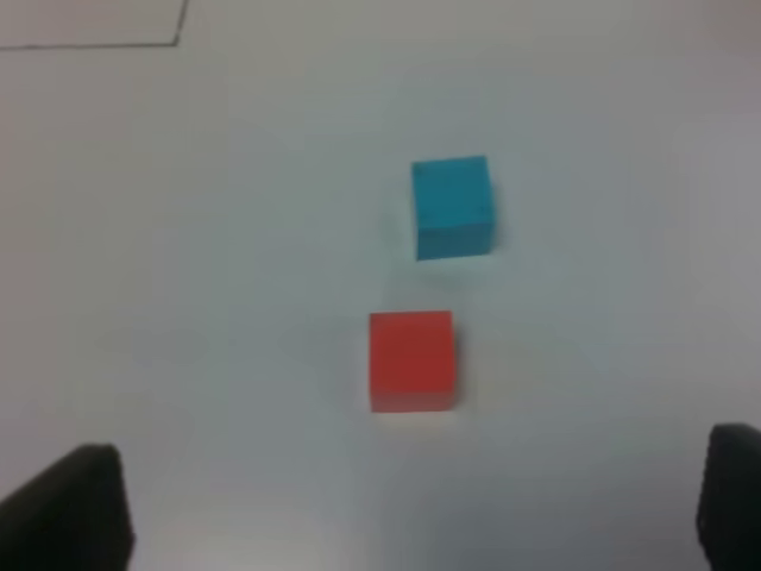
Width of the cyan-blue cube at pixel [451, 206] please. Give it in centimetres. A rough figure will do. Around 4 cm, I'd say.
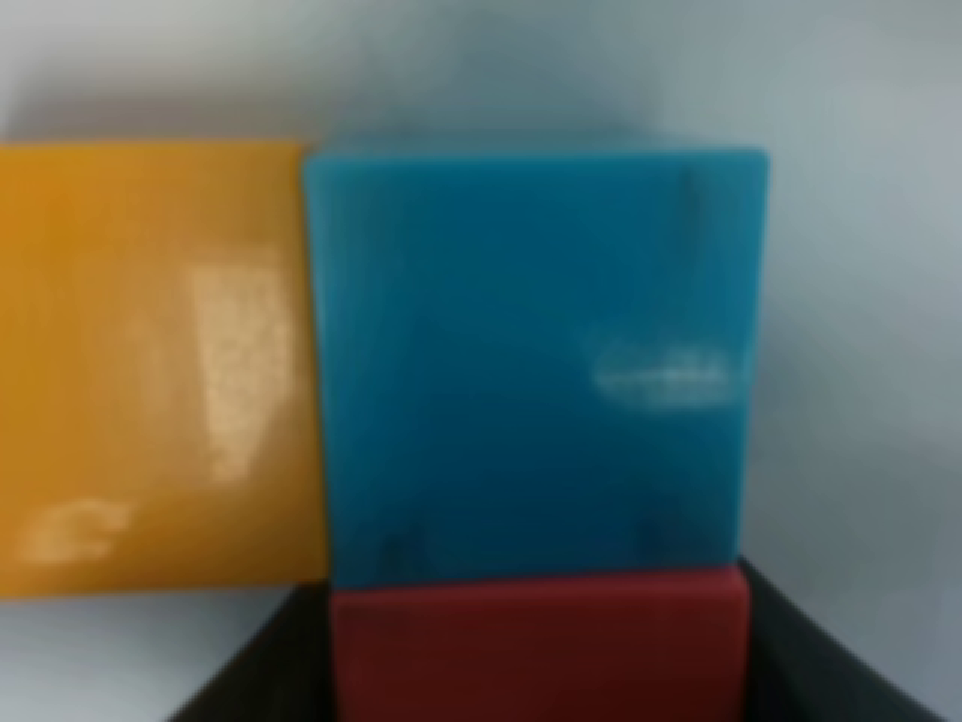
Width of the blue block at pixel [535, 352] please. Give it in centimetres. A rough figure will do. Around 4 cm, I'd say.
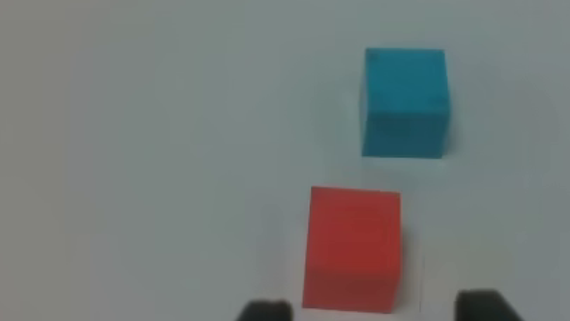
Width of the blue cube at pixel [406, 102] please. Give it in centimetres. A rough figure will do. Around 4 cm, I'd say.
